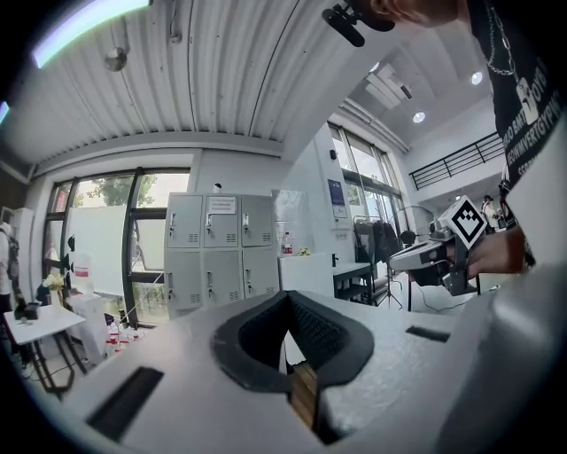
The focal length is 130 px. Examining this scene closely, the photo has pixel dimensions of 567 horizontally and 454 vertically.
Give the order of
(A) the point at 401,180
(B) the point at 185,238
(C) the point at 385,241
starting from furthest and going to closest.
1. (A) the point at 401,180
2. (C) the point at 385,241
3. (B) the point at 185,238

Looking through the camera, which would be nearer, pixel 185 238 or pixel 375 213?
pixel 185 238

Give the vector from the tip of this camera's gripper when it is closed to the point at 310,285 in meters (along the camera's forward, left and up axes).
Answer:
(1.020, -0.216, -0.474)

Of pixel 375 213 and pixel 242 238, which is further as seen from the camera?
pixel 375 213

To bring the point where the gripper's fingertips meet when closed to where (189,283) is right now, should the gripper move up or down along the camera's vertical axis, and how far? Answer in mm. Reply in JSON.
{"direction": "down", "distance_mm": 363}

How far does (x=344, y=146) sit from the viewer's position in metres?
3.100

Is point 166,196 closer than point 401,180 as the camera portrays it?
Yes

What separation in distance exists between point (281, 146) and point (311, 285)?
186.8cm

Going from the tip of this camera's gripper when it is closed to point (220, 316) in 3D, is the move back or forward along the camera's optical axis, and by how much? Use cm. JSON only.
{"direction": "back", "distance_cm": 4.3}

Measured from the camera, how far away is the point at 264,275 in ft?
3.454

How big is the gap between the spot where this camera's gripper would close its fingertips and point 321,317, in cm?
4.4

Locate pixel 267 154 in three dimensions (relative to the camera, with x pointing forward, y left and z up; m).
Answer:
(1.834, 0.271, 1.060)

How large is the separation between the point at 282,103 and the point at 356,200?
7.893 ft

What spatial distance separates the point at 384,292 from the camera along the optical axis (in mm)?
2139

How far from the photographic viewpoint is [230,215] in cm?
105.6

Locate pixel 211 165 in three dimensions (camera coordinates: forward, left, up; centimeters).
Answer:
(150.9, 95.4, 78.5)

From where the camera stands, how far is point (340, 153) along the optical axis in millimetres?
2933

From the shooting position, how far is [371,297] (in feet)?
4.981

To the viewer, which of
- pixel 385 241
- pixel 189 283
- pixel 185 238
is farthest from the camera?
pixel 385 241

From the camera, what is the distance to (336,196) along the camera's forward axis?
212.9cm

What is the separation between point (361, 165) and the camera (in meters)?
3.168

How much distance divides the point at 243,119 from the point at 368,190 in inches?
123.95

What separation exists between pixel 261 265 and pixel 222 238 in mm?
380

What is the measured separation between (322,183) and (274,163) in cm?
84.0

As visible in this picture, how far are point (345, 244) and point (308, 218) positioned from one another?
1.002 metres

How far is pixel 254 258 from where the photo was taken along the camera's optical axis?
3.457 feet

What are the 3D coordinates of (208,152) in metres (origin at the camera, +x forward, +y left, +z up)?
(1.530, 1.037, 1.004)
